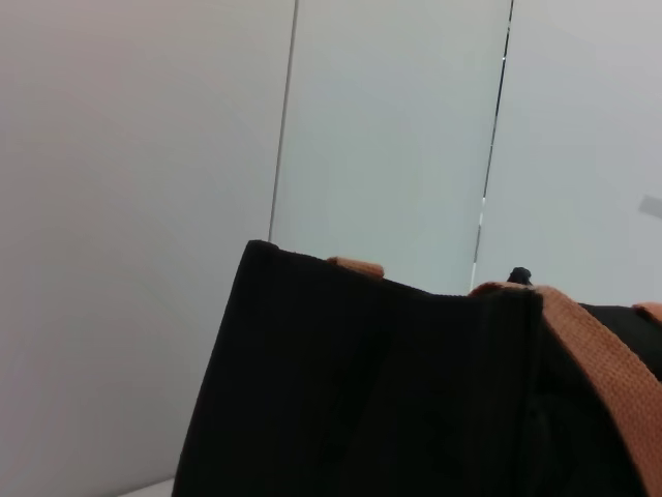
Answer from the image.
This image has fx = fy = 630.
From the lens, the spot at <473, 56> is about 786 millimetres away.
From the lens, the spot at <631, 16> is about 767 millimetres away.
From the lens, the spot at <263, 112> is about 507 millimetres away.
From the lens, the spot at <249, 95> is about 492 millimetres away.
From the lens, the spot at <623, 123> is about 767 millimetres away.
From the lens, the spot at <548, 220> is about 808 millimetres away.
